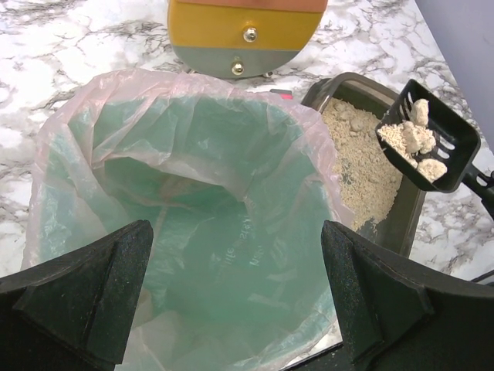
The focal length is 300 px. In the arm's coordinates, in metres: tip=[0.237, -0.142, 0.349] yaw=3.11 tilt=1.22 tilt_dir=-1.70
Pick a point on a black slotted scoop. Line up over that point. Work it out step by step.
Black slotted scoop: at (457, 138)
Going straight down, the gripper lands at: (187, 270)
Error right in the picture ≈ 0.298 m
Error up in the picture ≈ 0.146 m
Picture right, in the arm's axes = (cos(yaw), sin(yaw)) = (cos(3.11), sin(3.11)) = (-1.000, 0.032)
Picture up, in the arm's axes = (-sin(yaw), cos(yaw)) = (-0.032, -1.000)
Move = error right · picture right + error up · picture up = 0.298 · (-1.000, 0.032) + 0.146 · (-0.032, -1.000) = (-0.303, -0.136) m
Goal = tip + move = (0.237, -0.142) + (-0.303, -0.136) = (-0.066, -0.278) m
Length of the move = √((-0.303)² + (-0.136)²) = 0.332 m
Lined up before the move (within 0.02 m)? 0.332 ≥ 0.02, so no
